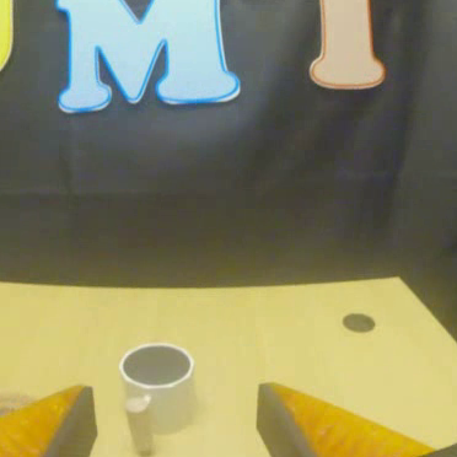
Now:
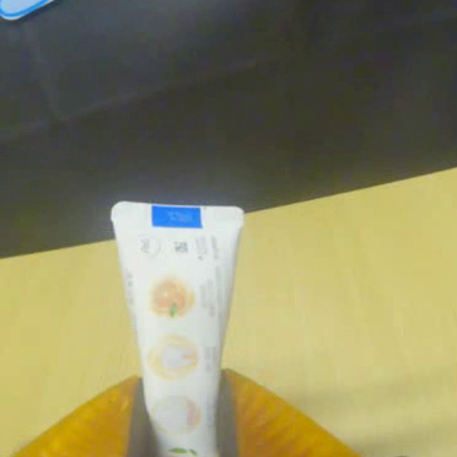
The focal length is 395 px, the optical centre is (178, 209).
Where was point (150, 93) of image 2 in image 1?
[141, 192]
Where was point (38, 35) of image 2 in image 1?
[80, 129]
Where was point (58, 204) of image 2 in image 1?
[44, 253]
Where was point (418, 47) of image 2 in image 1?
[325, 195]
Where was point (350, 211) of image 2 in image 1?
[253, 298]
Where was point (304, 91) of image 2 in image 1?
[240, 212]
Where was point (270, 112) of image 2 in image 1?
[215, 222]
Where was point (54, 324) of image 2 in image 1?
[26, 331]
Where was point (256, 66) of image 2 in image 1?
[214, 191]
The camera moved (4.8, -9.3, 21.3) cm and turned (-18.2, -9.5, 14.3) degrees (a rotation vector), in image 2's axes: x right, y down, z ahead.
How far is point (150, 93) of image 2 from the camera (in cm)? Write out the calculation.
Match in image 1: (141, 192)
Lens distortion: too large to triangulate
Estimated depth ≈ 47.2 cm
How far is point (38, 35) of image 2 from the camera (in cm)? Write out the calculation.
Match in image 1: (80, 129)
Lens distortion: too large to triangulate
Estimated depth ≈ 44.4 cm
